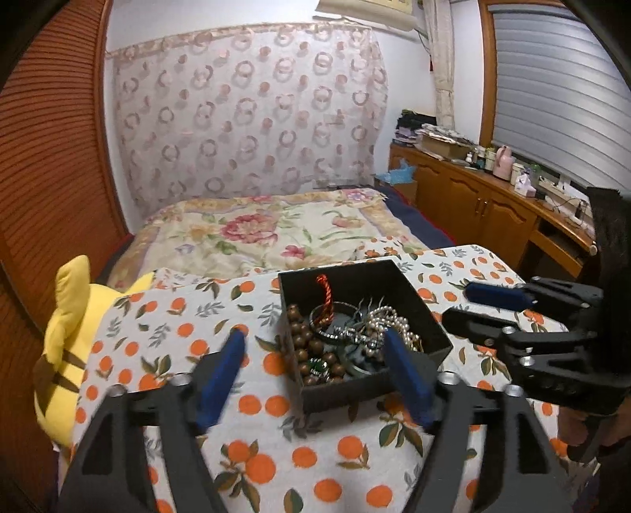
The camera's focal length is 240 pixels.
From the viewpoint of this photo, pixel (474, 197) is 1263mm away.
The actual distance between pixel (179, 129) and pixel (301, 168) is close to 1100mm.
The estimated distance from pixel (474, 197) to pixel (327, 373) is 1559mm.
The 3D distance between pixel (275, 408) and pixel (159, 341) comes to 156mm.
